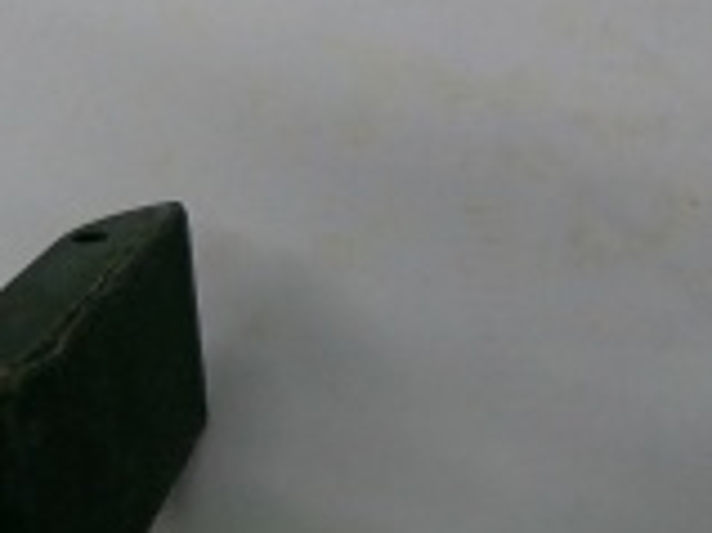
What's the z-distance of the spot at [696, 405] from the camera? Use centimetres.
10.3 centimetres
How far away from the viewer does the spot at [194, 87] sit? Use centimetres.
12.7 centimetres
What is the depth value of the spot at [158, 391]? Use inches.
3.4 inches
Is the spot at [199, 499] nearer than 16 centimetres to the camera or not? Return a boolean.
true
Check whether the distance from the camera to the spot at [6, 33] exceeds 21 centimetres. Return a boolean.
false
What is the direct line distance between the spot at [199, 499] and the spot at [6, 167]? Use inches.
1.9 inches
